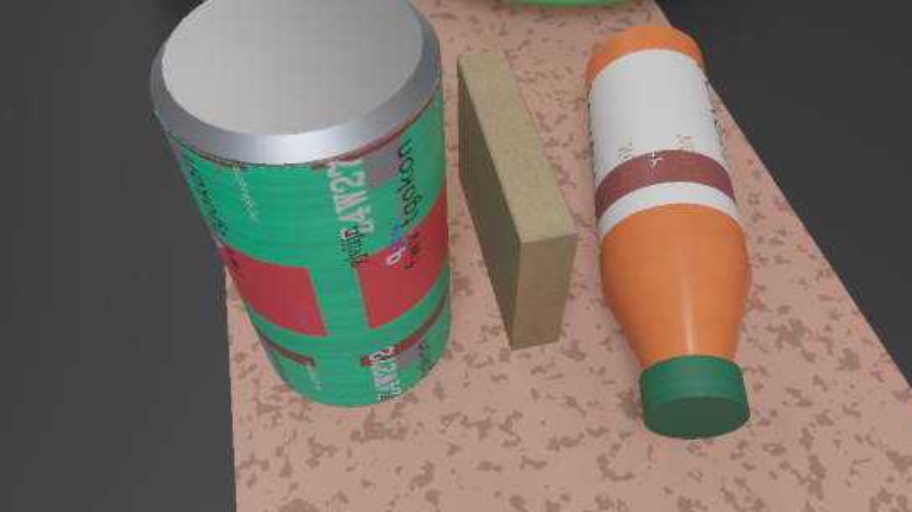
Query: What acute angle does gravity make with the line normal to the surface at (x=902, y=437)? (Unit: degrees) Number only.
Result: 0
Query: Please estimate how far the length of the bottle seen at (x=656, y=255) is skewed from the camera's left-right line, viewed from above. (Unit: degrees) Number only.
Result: 87
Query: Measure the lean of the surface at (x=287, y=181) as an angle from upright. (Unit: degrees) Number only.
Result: 0
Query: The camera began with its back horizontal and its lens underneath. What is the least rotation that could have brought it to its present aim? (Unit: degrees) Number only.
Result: 37
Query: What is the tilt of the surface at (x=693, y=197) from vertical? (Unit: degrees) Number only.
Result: 83
